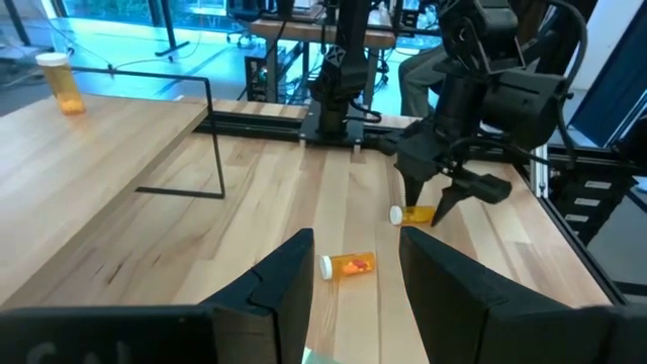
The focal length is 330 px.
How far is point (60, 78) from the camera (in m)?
0.353
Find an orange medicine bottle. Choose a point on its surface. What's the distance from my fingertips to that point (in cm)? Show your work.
Where the fingertips would meet: pixel (357, 242), depth ≈ 11.0 cm
Orange medicine bottle: pixel (411, 215), depth ≈ 47.5 cm
Ahead = object depth − fingertip depth = 47.5 − 11.0 = 36.5 cm
Right of the fingertips ≈ 11.3 cm
Down from the fingertips ≈ 2.5 cm
Straight-line distance = √(ahead² + right² + down²) = √(36.5² + 11.3² + 2.5²) = 38.3 cm
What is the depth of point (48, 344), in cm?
3.7
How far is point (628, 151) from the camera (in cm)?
63.5
